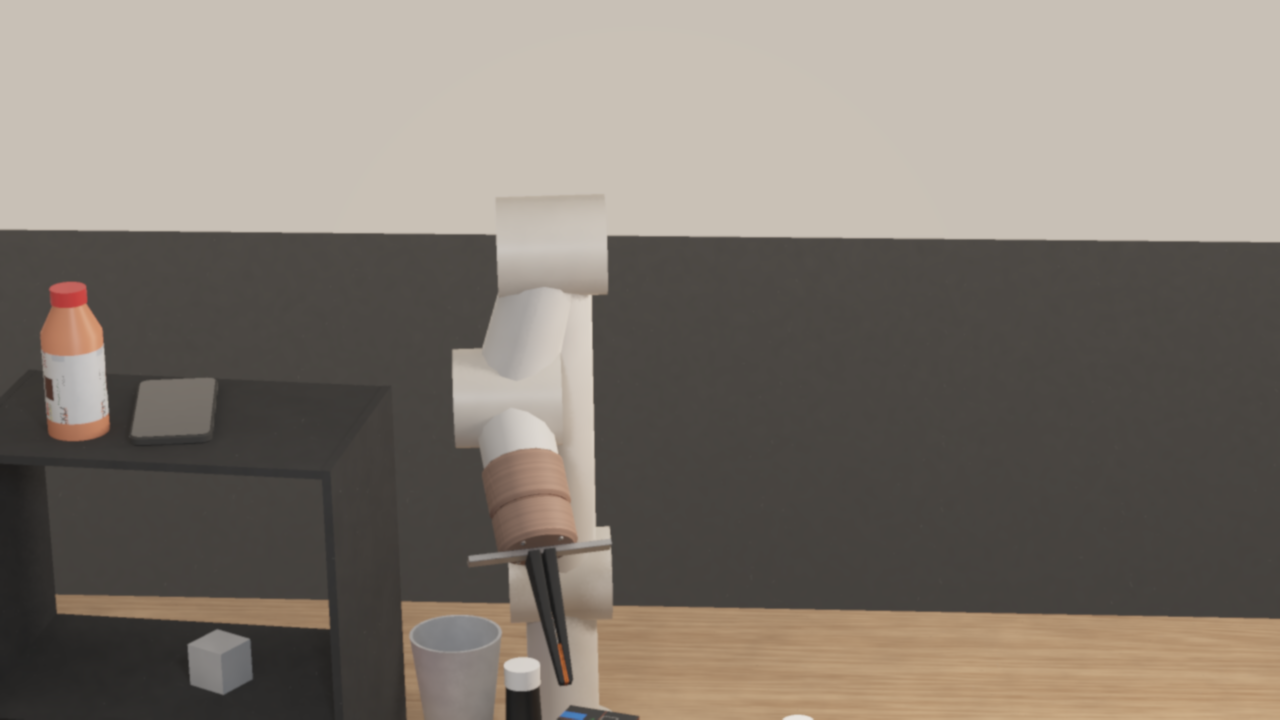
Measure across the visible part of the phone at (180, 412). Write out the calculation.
Actual size ≈ 6.9 cm
Endpoints: (133, 412), (214, 412)
Apparent size = 214 − 133 = 81 px
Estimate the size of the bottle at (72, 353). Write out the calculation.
Actual size ≈ 13.5 cm
Endpoints: (67, 282), (79, 440)
Apparent size = √((79 − 67)² + (440 − 282)²) = 158 px
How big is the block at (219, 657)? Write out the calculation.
Actual size ≈ 5.7 cm
Endpoints: (218, 630), (222, 694)
Apparent size = √((222 − 218)² + (694 − 630)²) = 64 px
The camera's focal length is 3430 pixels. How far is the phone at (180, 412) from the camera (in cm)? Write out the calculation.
Depth = focal length × actual size ÷ apparent size = 3430 × 6.9 ÷ 81 = 292.2 cm
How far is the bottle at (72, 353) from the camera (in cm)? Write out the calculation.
Depth = focal length × actual size ÷ apparent size = 3430 × 13.5 ÷ 158 = 293.1 cm
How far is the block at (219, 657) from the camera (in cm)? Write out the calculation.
Depth = focal length × actual size ÷ apparent size = 3430 × 5.7 ÷ 64 = 305.5 cm
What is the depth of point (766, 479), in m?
6.20
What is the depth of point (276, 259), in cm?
747.9
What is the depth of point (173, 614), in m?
3.72
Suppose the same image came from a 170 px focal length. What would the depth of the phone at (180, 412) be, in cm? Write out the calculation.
Depth = focal length × actual size ÷ apparent size = 170 × 6.9 ÷ 81 = 14.5 cm
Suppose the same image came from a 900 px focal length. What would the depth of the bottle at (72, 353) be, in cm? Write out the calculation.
Depth = focal length × actual size ÷ apparent size = 900 × 13.5 ÷ 158 = 76.9 cm
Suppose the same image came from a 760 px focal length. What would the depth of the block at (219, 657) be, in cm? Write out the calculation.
Depth = focal length × actual size ÷ apparent size = 760 × 5.7 ÷ 64 = 67.7 cm
